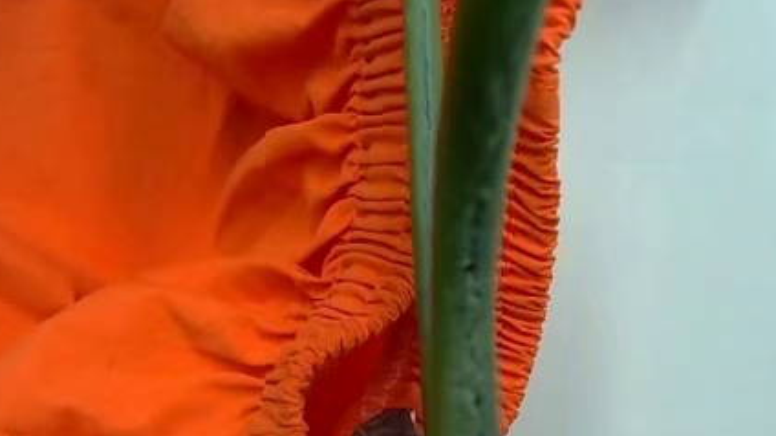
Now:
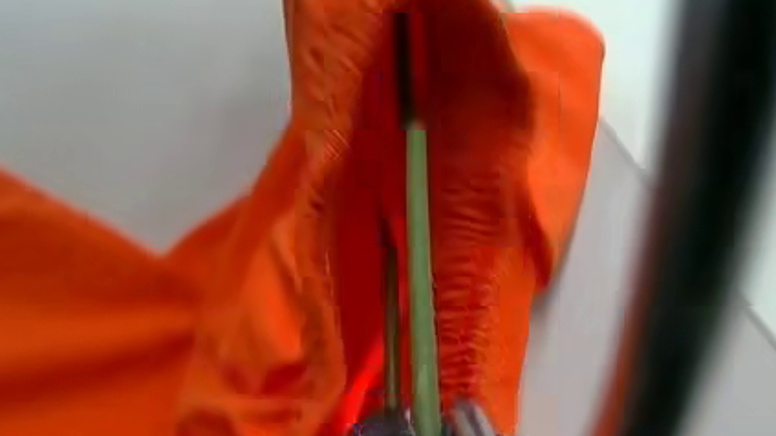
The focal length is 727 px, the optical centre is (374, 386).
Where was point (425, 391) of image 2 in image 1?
moved
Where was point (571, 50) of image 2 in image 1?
out of view
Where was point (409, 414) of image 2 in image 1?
on the gripper
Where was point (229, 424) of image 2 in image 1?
moved
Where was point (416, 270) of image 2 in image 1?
moved
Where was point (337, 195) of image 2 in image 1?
moved
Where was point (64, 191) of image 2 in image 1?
out of view
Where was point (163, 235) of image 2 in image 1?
out of view
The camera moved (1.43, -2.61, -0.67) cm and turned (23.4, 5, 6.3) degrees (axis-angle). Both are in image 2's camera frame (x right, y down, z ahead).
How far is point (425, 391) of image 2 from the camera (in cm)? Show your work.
In image 1: it moved, so can't triangulate
Depth ≈ 9.4 cm
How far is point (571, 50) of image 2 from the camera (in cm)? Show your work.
In image 1: out of view, so can't triangulate
Depth ≈ 32.8 cm
